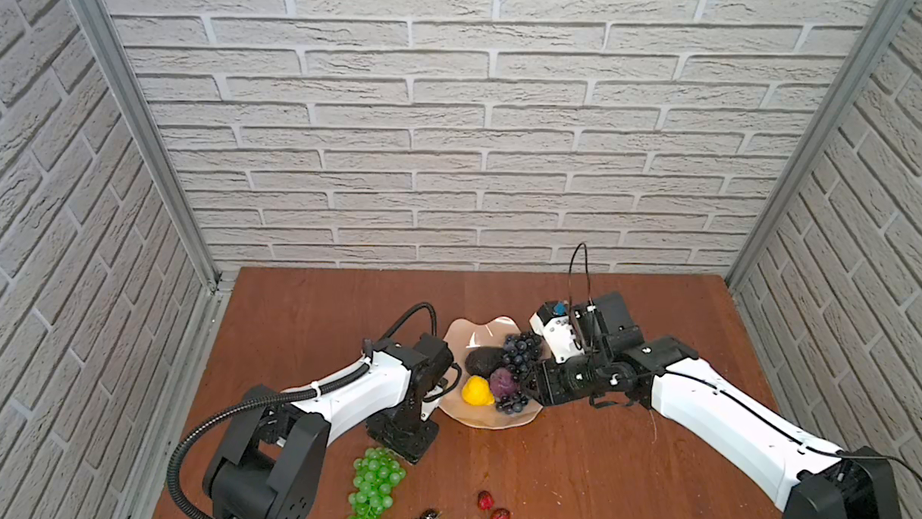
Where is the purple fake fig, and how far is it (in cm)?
(502, 382), 100.1 cm
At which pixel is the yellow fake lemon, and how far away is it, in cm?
(476, 389), 99.9 cm
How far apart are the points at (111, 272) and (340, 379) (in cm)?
54.6
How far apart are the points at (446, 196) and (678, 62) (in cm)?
47.4
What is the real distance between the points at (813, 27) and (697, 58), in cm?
17.5
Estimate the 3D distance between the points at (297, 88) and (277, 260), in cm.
41.6
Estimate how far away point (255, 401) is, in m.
0.532
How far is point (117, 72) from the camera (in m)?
0.889
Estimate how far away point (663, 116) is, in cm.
100.2
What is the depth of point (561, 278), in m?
1.260
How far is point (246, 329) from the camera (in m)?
1.142
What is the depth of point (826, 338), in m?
0.985
